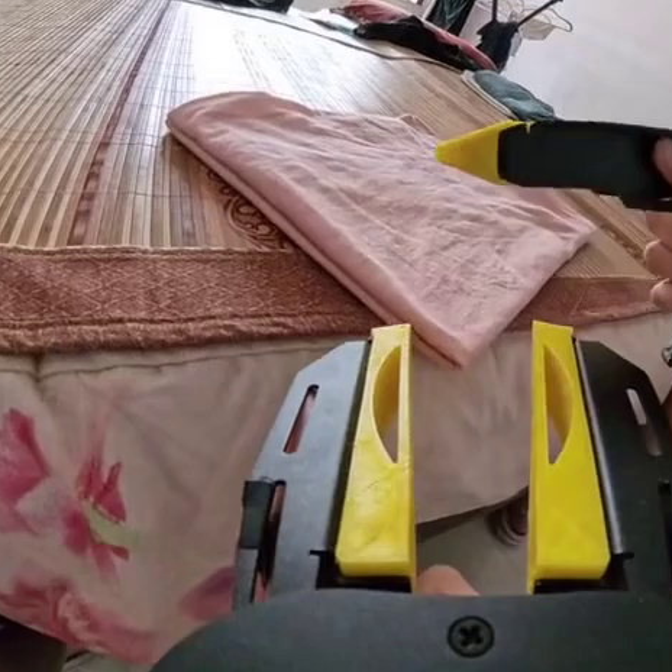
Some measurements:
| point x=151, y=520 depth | 240 mm |
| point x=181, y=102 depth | 530 mm |
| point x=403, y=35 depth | 1447 mm |
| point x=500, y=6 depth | 2898 mm |
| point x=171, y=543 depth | 248 mm |
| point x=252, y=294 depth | 304 mm |
